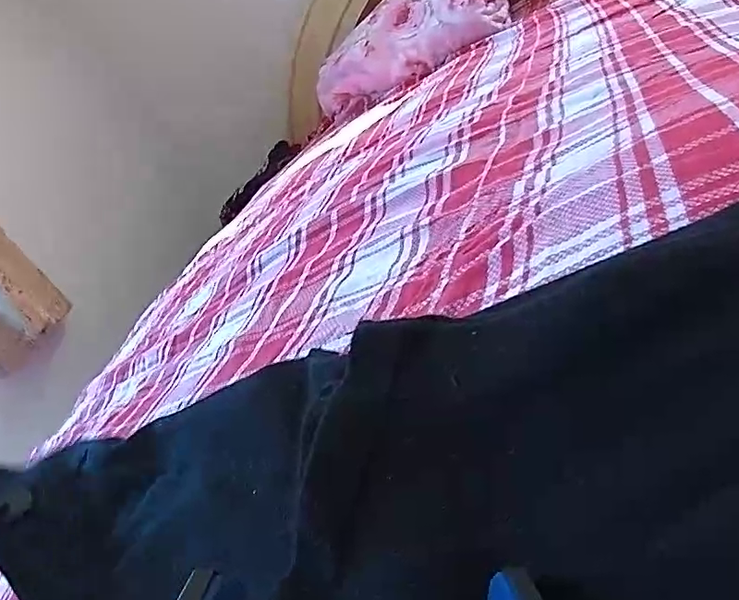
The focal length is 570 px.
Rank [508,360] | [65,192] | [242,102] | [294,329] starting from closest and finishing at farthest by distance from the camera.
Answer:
1. [508,360]
2. [294,329]
3. [65,192]
4. [242,102]

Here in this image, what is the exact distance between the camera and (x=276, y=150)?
2.127m

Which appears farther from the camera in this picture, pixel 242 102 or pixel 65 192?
pixel 242 102

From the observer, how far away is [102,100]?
2.125 m

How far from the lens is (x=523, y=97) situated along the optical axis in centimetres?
53.8

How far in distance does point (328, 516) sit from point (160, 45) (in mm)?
2371

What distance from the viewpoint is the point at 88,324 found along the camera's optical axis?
1.707 metres

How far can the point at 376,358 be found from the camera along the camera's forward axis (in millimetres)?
172

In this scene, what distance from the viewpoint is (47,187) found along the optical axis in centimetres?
178.5

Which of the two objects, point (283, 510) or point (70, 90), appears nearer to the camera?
point (283, 510)

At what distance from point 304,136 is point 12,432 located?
56.61 inches

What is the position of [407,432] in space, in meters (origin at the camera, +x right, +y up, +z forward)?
(0.011, -0.036, 0.153)

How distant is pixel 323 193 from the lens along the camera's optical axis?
67.7 centimetres

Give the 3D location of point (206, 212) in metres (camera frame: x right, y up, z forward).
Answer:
(-0.673, 0.386, 2.312)

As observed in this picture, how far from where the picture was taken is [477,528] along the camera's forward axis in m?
0.124

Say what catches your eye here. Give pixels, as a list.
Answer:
- red plaid cover (625, 102)

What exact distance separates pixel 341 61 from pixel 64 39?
4.938 feet

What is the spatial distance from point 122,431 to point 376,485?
377 mm
